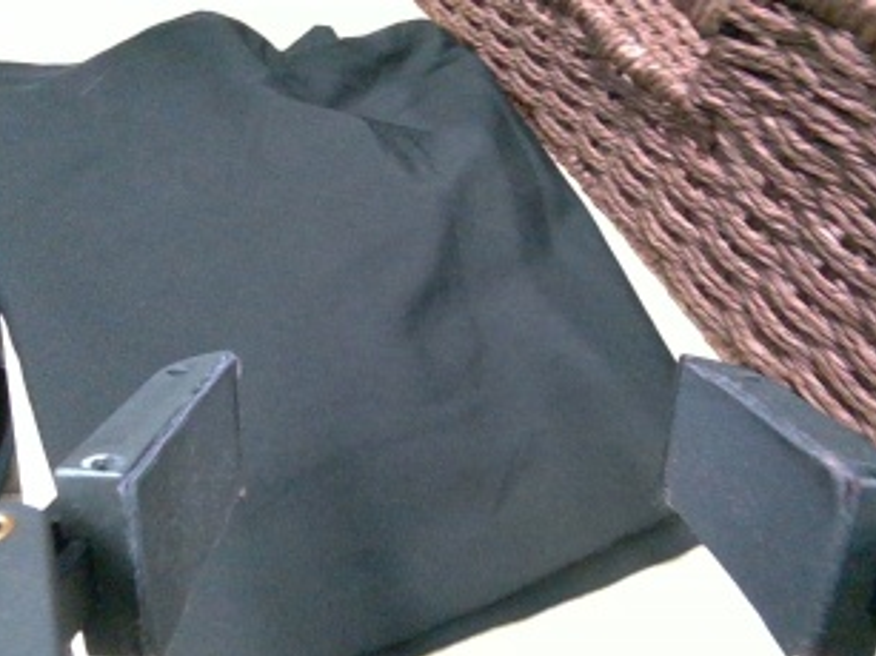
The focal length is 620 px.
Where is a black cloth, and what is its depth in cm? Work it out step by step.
Pixel: (301, 206)
Edges: (34, 411), (590, 221)
Size in the image = sqrt((590 - 34)^2 + (411 - 221)^2) = 588 px
Physical size: about 20.6 cm
Depth = focal length * physical size / size in the image = 620 * 20.6 / 588 = 21.7 cm
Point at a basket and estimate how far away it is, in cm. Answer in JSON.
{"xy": [766, 126], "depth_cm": 17.4}
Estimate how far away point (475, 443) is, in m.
0.180
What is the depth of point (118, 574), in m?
0.066
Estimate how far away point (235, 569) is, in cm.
16.1
